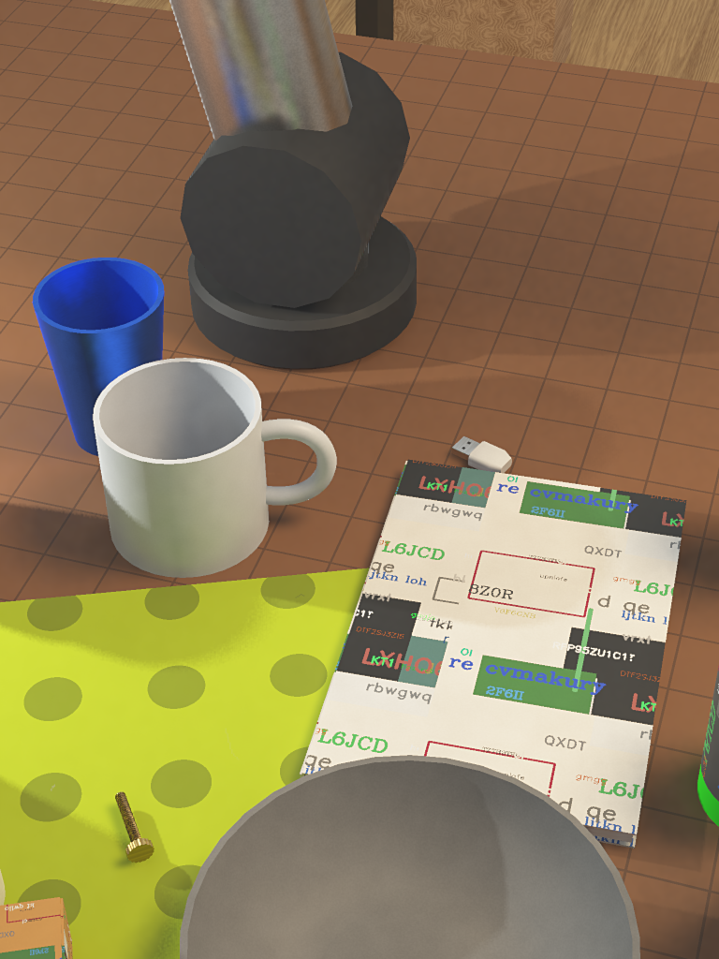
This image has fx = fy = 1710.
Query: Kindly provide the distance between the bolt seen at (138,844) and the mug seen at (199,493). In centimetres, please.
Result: 18.2 cm.
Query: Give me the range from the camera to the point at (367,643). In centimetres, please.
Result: 82.3 cm.
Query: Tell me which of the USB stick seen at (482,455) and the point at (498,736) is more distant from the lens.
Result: The USB stick seen at (482,455).
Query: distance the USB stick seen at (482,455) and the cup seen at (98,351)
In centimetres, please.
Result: 21.3 cm.
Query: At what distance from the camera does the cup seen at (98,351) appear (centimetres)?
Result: 88.5 cm.
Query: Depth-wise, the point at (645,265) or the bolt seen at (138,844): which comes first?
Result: The bolt seen at (138,844).
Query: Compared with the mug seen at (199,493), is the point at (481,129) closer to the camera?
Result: No.
